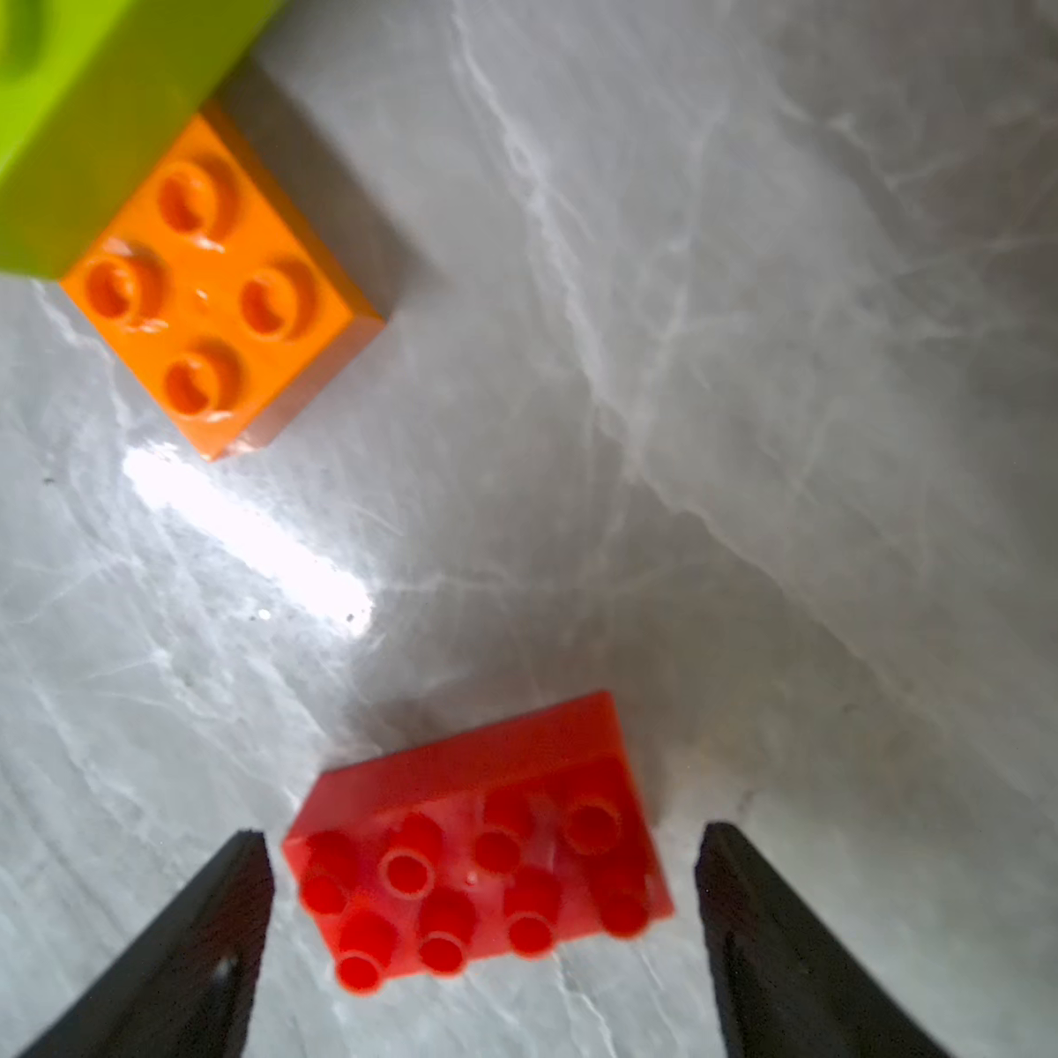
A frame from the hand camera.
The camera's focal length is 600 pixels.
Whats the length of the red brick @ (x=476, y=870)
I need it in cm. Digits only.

6

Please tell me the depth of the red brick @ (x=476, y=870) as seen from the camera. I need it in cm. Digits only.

10

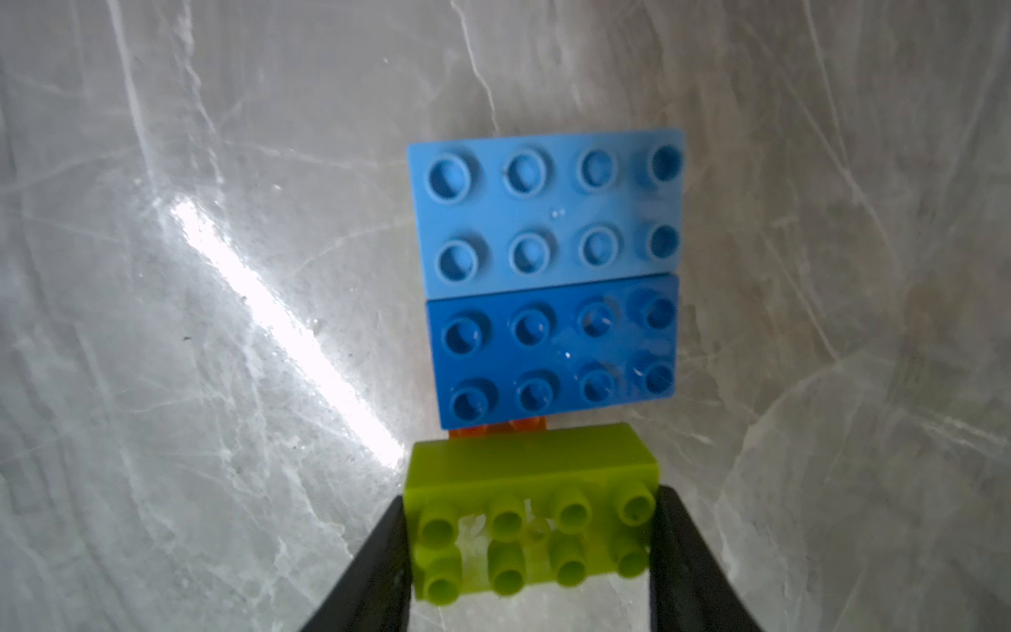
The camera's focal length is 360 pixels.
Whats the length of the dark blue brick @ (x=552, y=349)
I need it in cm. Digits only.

6

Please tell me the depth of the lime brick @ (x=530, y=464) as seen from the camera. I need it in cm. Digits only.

9

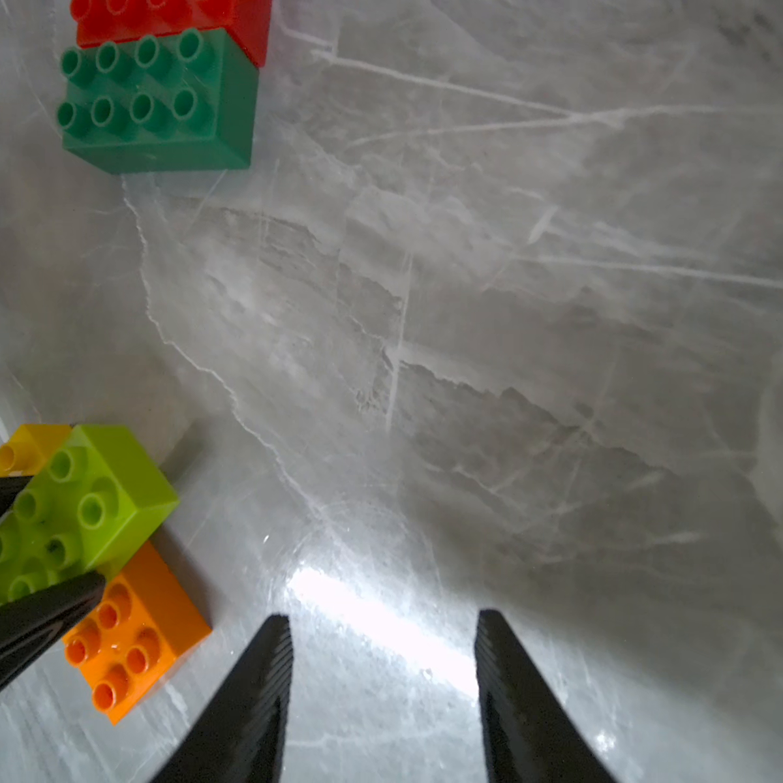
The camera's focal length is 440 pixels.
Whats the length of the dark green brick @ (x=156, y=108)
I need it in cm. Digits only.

7

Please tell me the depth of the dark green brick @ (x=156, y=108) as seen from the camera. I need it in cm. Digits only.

14

